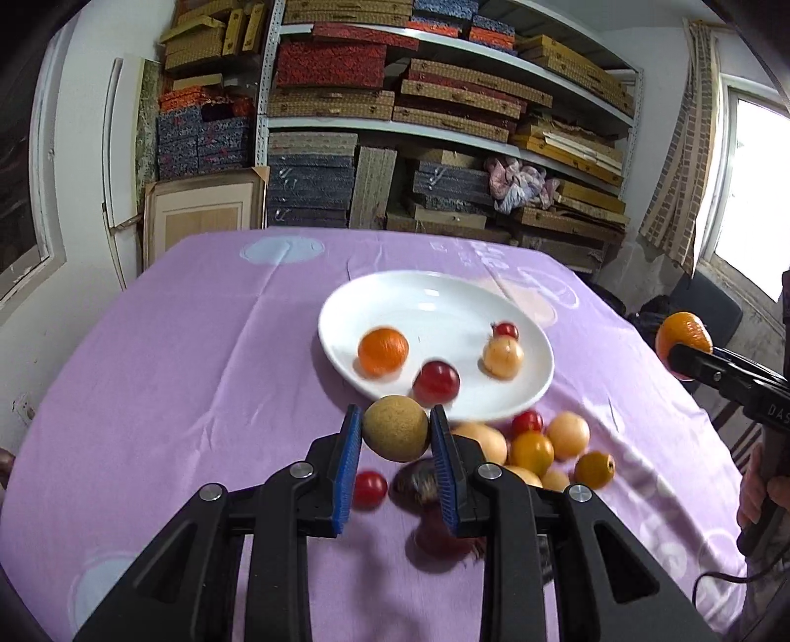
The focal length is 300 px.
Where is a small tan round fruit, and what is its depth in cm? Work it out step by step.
Location: (396, 422)
Edge pixels: (395, 395), (395, 461)
Apparent size = 461 - 395 = 66 px
Real size ≈ 2.6 cm
Distance = focal length · real size / apparent size = 300 · 2.6 / 66 = 11.8 cm
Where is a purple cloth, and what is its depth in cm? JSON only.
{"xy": [204, 378], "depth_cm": 25.8}
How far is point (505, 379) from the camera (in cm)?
30.3
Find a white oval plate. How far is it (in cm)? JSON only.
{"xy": [445, 317], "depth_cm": 39.1}
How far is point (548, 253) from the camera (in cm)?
137.2
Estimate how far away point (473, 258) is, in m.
0.620
